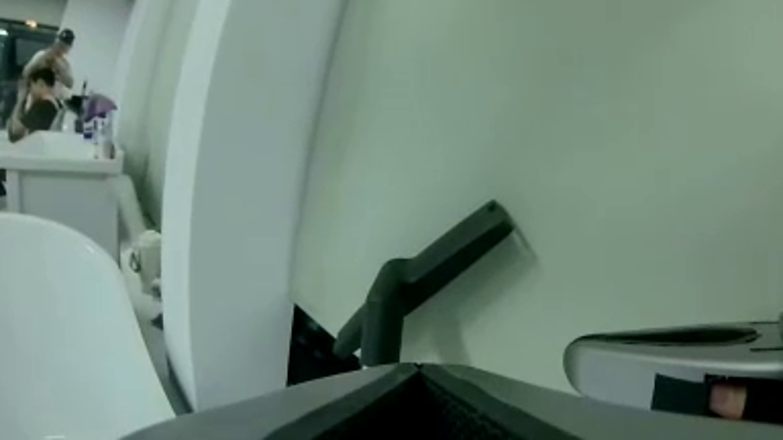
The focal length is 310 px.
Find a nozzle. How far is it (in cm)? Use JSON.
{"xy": [429, 271], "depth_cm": 28.9}
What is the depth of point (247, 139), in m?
0.414
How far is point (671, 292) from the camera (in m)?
0.204
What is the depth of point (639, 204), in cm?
22.3
